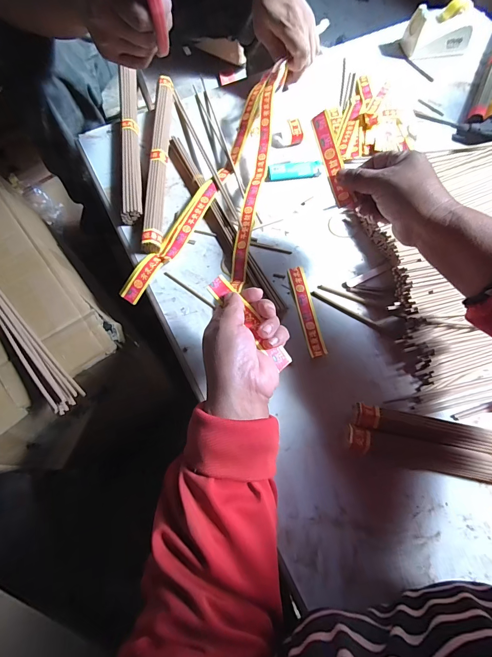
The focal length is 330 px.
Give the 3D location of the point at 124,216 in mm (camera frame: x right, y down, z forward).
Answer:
(-162, -149, 439)

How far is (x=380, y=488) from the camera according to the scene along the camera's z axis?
1.091ft

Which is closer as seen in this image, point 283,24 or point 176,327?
point 176,327

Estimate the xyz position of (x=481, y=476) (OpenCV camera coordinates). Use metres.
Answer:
(0.234, 0.147, 0.326)

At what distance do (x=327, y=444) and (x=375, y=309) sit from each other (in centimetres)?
17.4

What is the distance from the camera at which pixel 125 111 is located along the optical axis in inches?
19.49

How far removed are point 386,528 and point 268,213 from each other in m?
0.395

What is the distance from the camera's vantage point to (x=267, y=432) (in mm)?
276

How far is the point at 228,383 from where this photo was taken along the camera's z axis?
0.866 ft

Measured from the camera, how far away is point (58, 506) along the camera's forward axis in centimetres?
72.9

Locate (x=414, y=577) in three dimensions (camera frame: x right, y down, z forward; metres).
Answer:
(0.158, 0.234, 0.309)

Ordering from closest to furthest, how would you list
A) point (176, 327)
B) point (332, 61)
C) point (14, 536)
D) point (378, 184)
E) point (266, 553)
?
point (266, 553), point (378, 184), point (176, 327), point (332, 61), point (14, 536)

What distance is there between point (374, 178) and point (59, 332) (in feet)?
1.341

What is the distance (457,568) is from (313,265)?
35.1cm

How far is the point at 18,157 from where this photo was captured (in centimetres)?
92.1

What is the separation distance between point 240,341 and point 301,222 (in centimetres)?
25.2

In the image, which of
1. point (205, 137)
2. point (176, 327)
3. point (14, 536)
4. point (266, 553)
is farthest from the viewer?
point (14, 536)

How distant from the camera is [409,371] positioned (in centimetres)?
37.9

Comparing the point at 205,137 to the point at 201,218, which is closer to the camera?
the point at 201,218

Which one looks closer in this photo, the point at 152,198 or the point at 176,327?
the point at 176,327

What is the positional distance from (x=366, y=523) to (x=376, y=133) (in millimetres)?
526

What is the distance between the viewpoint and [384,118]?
20.11 inches

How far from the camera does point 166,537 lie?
24.8 centimetres
